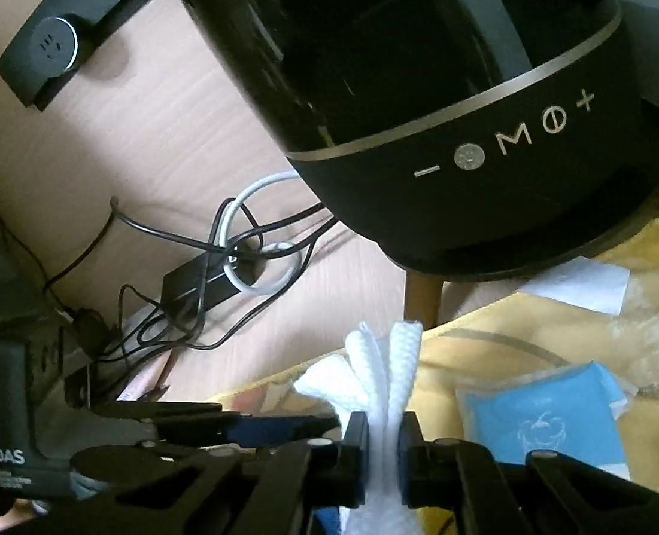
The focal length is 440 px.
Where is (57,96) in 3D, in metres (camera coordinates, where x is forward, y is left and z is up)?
(0.381, 0.288, 0.186)

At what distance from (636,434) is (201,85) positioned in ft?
1.41

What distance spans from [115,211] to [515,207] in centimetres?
39.2

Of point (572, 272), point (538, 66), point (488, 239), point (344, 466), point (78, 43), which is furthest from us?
point (78, 43)

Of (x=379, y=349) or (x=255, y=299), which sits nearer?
(x=379, y=349)

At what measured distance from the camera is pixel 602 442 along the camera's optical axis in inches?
5.15

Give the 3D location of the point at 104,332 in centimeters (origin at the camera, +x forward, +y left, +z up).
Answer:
(54.0, 30.4, -7.8)

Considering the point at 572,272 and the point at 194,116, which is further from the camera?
the point at 194,116

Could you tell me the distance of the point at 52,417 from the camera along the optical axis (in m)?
0.18

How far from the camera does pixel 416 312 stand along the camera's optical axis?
26.8 centimetres

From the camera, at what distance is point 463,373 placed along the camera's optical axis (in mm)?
237

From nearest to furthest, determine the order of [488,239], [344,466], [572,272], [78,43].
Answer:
[344,466] < [488,239] < [572,272] < [78,43]

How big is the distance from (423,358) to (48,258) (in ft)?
1.59

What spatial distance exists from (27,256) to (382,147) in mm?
513

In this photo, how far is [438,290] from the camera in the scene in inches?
10.24

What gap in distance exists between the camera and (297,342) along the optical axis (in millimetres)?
357

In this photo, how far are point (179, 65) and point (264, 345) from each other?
0.28m

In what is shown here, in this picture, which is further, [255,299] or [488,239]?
[255,299]

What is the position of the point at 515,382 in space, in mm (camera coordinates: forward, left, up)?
(213, -97, -59)

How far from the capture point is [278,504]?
67 mm

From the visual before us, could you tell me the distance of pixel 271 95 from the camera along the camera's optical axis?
0.19 meters

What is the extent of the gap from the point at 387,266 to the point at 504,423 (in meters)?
0.21

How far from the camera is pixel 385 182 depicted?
7.12 inches
